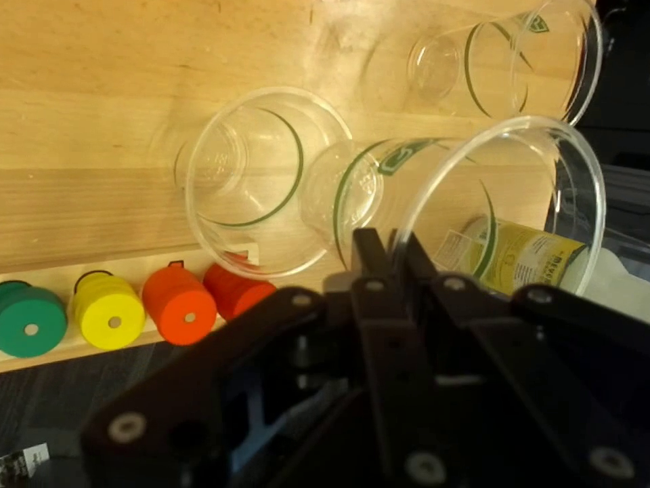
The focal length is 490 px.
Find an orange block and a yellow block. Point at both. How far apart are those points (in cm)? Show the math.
Orange block: pixel (181, 308), depth ≈ 29.4 cm
Yellow block: pixel (109, 314), depth ≈ 28.3 cm
Gap across the image ≈ 3.8 cm
Depth gap = 29.4 - 28.3 = 1.1 cm
Distance = sqrt(gap across the image^2 + depth gap^2) = sqrt(3.8^2 + 1.1^2) = 4.0 cm
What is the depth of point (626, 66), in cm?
164.3
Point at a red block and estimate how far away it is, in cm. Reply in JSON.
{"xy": [233, 291], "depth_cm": 31.0}
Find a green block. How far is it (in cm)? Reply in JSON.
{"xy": [28, 322], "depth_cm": 27.1}
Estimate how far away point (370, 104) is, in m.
0.390
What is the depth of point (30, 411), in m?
1.212
